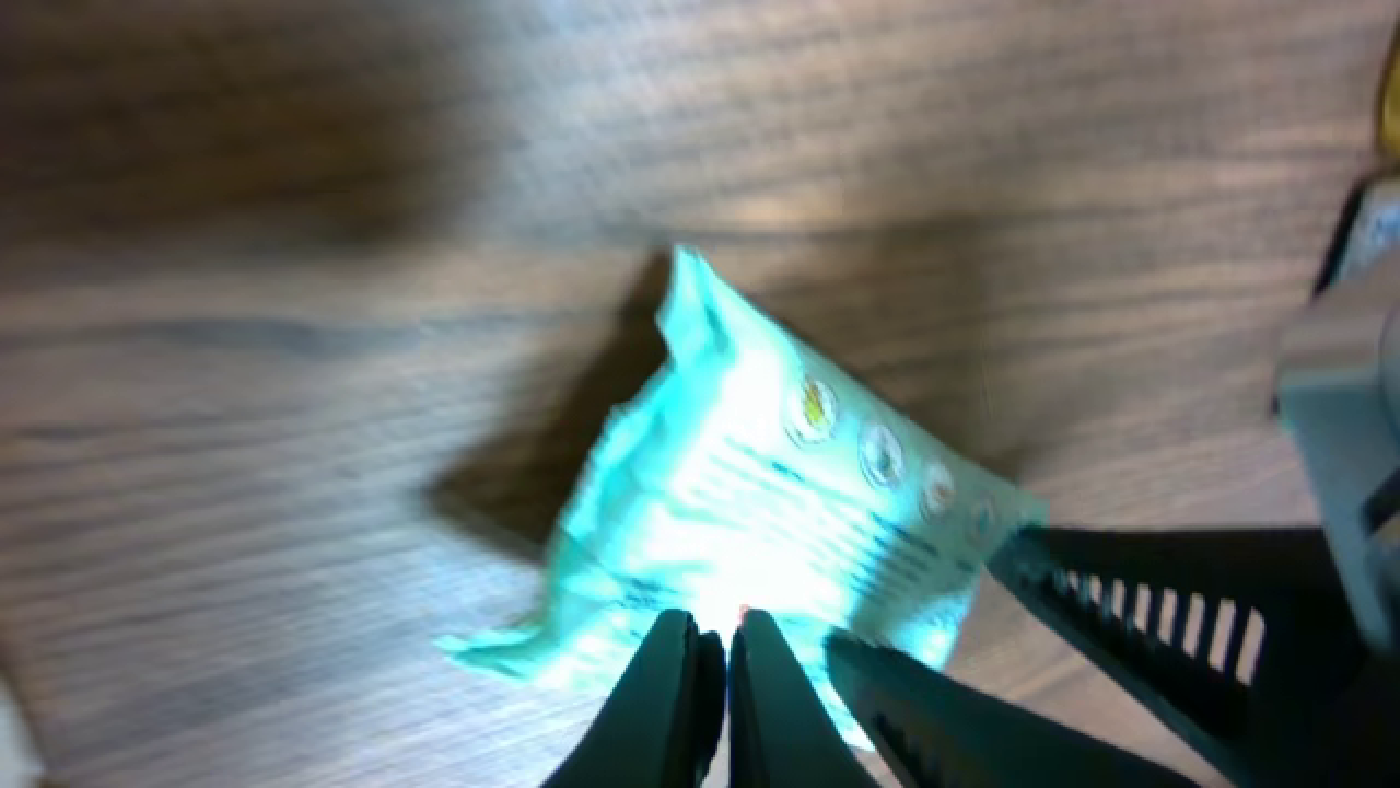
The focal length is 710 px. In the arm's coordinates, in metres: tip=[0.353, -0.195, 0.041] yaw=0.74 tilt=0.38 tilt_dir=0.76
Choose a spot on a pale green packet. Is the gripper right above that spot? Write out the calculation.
Pale green packet: at (775, 500)
Spot straight below the gripper: (640, 540)
Gap right in the image ≈ 0.025 m
Gap up in the image ≈ 0.003 m
Image right, in the arm's axes = (cos(yaw), sin(yaw)) = (cos(0.74), sin(0.74)) = (0.738, 0.674)
Image up, in the arm's axes = (-sin(yaw), cos(yaw)) = (-0.674, 0.738)
Move = gap right × image right + gap up × image up = 0.025 × (0.738, 0.674) + 0.003 × (-0.674, 0.738) = (0.016, 0.019) m
Target = tip + move = (0.353, -0.195) + (0.016, 0.019) = (0.369, -0.176) m
Distance to move = √(0.016² + 0.019²) = 0.025 m
Lined up (within 0.02 m)? 0.025 ≥ 0.02, so no
